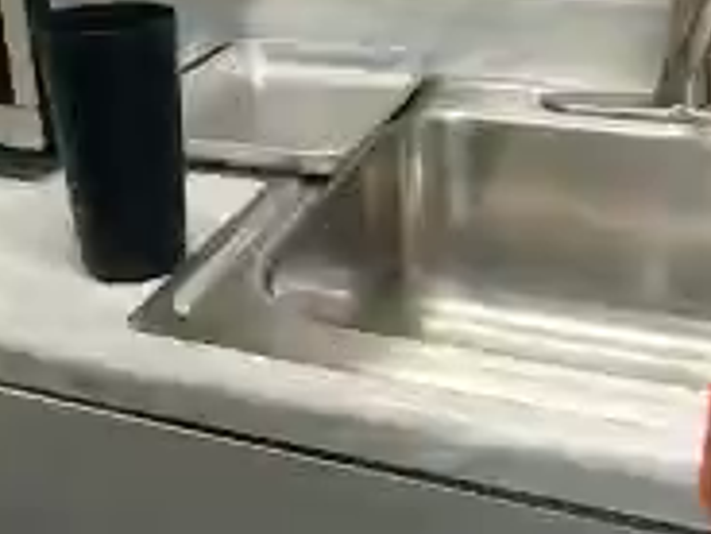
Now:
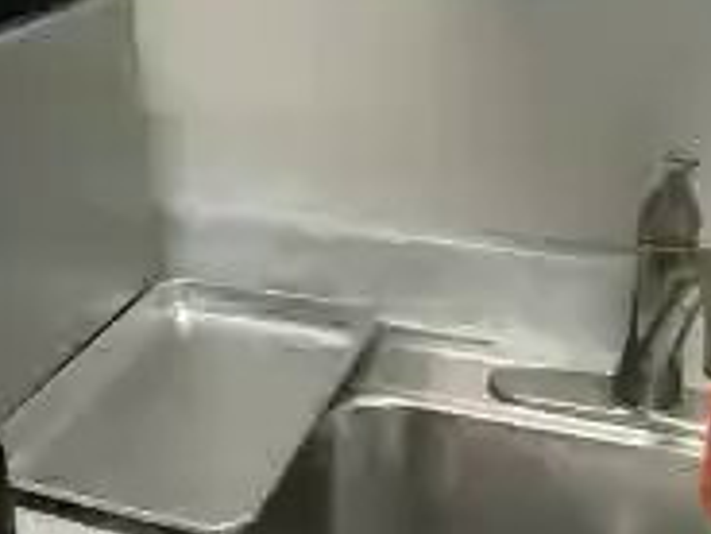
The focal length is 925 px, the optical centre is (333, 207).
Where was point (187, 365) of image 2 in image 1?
[271, 96]
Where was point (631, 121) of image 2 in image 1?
out of view
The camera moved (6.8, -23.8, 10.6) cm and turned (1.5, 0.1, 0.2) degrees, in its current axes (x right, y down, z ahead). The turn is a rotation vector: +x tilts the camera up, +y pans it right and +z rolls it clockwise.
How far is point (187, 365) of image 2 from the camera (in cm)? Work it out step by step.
Same point in image 1: (271, 96)
Lens distortion: small
Without the rotation = (271, 96) rotated by (-1.5, -0.1, -0.2) degrees = (269, 121)
Shift in y = 121 - 365 = -244 px
Pixels from centre = 121 - 207 = -86 px
Depth = (focal length · move down - pixels from centre · move ahead) / shift = (925 · (-23.8) - (-86) · 10.6) / (-244) = (-22015 - (-911.6)) / (-244) = -21103.4 / (-244) = 86.5 cm
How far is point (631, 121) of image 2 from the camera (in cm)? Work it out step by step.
Same point in image 1: out of view, so can't triangulate
Depth by eye ≈ 80.2 cm
